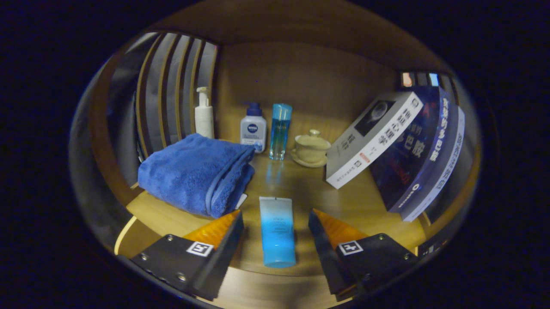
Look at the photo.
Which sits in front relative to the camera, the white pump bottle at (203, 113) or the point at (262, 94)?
It looks like the white pump bottle at (203, 113) is nearer.

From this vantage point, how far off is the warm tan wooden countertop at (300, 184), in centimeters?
I'd say 24.4 centimeters.

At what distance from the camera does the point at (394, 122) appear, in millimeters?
Around 152 millimeters.

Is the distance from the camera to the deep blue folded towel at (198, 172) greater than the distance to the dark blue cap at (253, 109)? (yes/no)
no

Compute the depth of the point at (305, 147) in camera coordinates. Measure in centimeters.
27.0 centimeters, roughly.

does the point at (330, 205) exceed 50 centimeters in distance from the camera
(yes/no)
no

